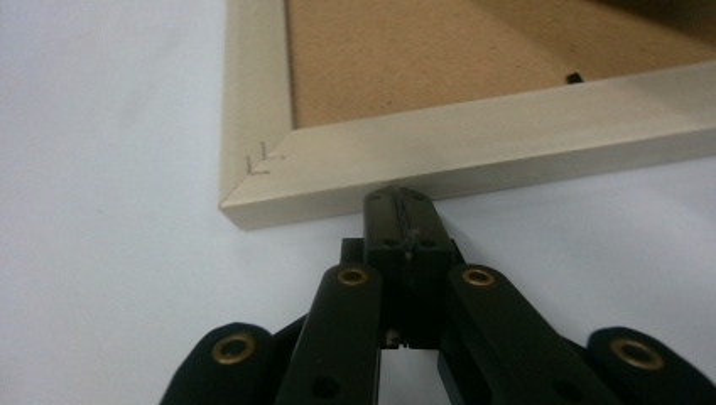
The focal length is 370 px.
(1) How far back from the lens is the spot at pixel <495, 216> (centimetres)?
Solution: 11.9 cm
(2) What's the extra depth of the spot at pixel <205, 58> beyond the spot at pixel <78, 240> (centimetres)?
Solution: 3.2 cm
(3) Is the camera more than 4.5 cm away from the spot at pixel <537, 167>?
Solution: yes
(4) How far off is the spot at pixel <294, 377> from whoever took this picture (centimetres)?
Solution: 5.0 cm
(5) Can you measure the spot at pixel <205, 58> to the spot at pixel <159, 272> (centimetres)?
Solution: 9.3 cm
(6) how about the spot at pixel <583, 245>, is it farther than 20 cm from the camera
Solution: no
